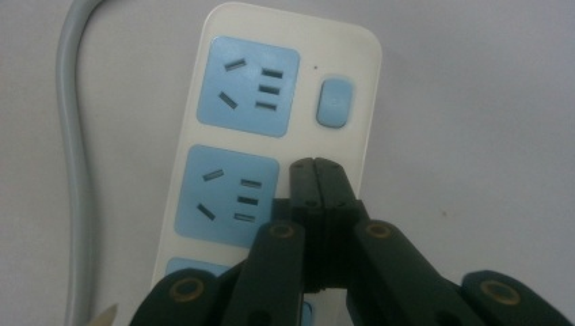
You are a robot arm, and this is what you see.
In the actual world, the spot at (281, 250) is how far from the spot at (434, 303)? A rough figure will do. Answer in a sentence. -> The spot at (434, 303) lies at a distance from the spot at (281, 250) of about 0.03 metres.
The spot at (487, 251) is how far from the spot at (502, 59)? A rough figure will do. Answer in a sentence. -> The straight-line distance between the spot at (502, 59) and the spot at (487, 251) is 0.09 metres.
Which sits closer to the camera, the spot at (502, 59) or the spot at (281, 250), in this frame? Answer in a sentence. -> Between the spot at (502, 59) and the spot at (281, 250), the one that comes first in depth is the spot at (281, 250).
Which is closer: the spot at (434, 303), the spot at (331, 254)? Answer in a sentence. -> When the spot at (434, 303) and the spot at (331, 254) are compared by distance to the camera, the closer is the spot at (434, 303).
Can you tell how far the spot at (71, 197) is from the camera? A rough figure will do. Answer in a sentence. -> From where the picture was taken, the spot at (71, 197) is about 0.13 metres away.
Can you tell how far the spot at (487, 251) is from the camera? A rough figure will do. Tell me briefly. -> The depth of the spot at (487, 251) is 0.14 metres.
need distance the spot at (71, 197) to the spot at (331, 254)
A rough figure will do. Answer in a sentence. -> A string stretched from the spot at (71, 197) to the spot at (331, 254) would measure 0.12 metres.
Distance of the spot at (92, 177) from the lens? A rough figure will do. Tell me briefly. -> The depth of the spot at (92, 177) is 0.14 metres.
